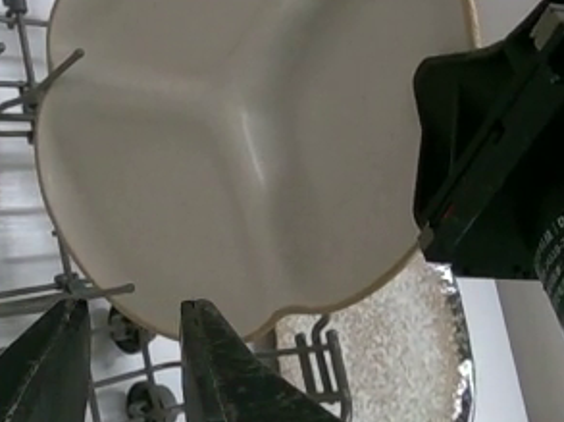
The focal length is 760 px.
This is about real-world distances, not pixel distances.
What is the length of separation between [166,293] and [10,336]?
122mm

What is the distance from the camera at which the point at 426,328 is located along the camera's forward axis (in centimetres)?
71.8

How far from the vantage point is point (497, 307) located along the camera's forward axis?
860mm

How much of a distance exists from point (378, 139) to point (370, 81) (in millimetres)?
24

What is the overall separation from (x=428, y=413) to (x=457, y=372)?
0.207 feet

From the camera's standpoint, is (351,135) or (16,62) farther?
(16,62)

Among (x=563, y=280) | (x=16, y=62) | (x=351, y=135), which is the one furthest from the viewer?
(x=16, y=62)

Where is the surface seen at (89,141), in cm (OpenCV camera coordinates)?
(-9.3, -3.4, 35.6)

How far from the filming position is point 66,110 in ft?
1.179

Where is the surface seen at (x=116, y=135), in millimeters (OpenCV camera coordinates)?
(-79, -36, 351)

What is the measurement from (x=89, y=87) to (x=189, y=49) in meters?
0.055

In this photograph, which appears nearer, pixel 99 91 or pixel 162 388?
pixel 99 91

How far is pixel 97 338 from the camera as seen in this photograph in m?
0.434

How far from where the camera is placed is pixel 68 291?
16.44 inches

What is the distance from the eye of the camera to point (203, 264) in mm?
330

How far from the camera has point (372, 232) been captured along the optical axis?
0.297 m

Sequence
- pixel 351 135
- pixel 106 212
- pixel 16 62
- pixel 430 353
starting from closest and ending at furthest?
pixel 351 135 → pixel 106 212 → pixel 16 62 → pixel 430 353

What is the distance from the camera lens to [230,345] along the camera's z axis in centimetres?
11.2

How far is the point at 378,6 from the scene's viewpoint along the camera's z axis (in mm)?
305

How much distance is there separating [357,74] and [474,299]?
0.562 meters

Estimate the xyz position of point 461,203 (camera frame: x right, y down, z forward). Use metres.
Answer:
(0.050, -0.002, 0.227)

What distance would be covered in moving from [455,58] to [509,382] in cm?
64.4

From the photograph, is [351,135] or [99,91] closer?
[351,135]
